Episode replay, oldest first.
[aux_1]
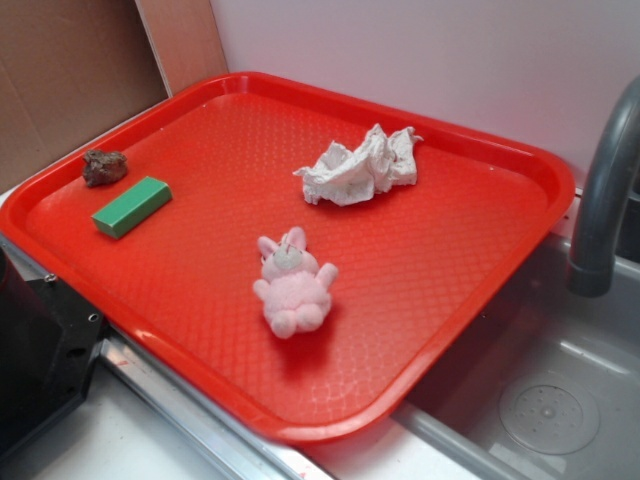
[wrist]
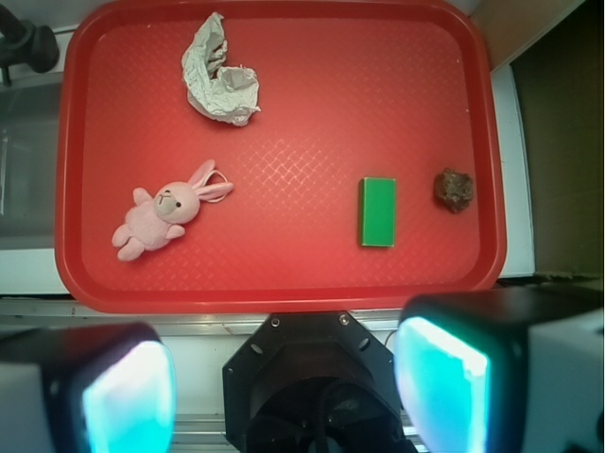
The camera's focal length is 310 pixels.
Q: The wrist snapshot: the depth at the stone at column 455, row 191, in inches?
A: 10.9 inches
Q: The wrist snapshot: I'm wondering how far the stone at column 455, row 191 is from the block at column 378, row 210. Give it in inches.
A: 2.9 inches
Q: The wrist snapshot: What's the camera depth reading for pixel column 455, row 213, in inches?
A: 11.7 inches
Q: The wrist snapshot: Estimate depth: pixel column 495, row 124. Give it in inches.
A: 11.4 inches
